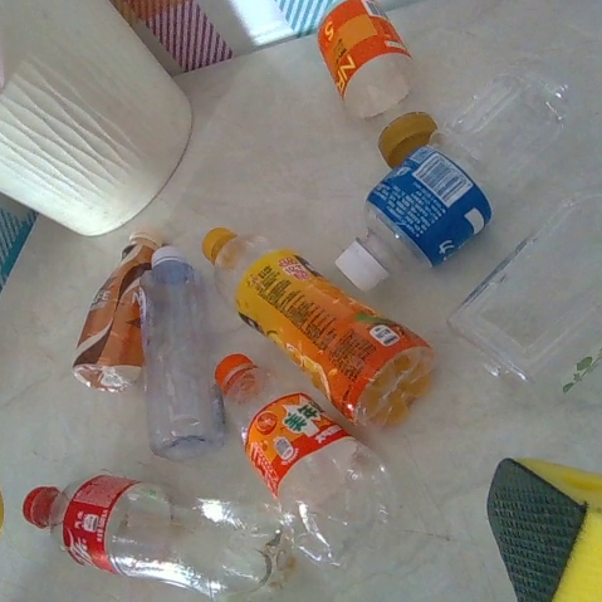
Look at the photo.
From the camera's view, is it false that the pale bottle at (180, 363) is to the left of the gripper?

no

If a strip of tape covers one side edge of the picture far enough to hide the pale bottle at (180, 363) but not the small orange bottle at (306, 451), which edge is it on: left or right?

left

